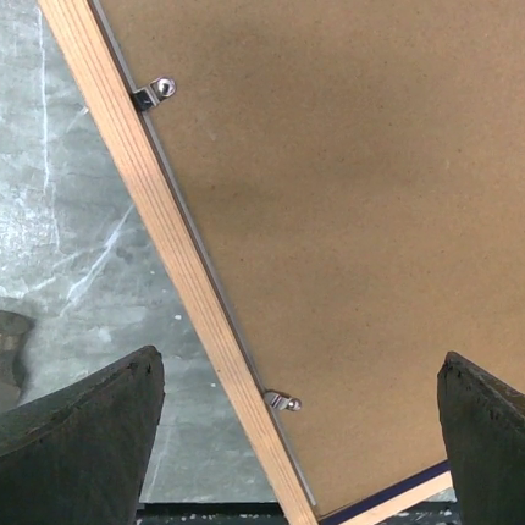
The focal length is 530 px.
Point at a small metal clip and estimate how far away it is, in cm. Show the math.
Pixel: (156, 92)
Endpoints: (136, 104), (175, 82)
Apparent size = √((175 − 136)² + (104 − 82)²) = 45 px
Physical size ≈ 1.7 cm
Distance from the camera = focal length × physical size ÷ apparent size = 530 × 1.7 ÷ 45 = 20.0 cm
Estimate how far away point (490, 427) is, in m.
0.102
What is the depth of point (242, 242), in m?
0.240
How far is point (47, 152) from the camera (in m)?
0.208
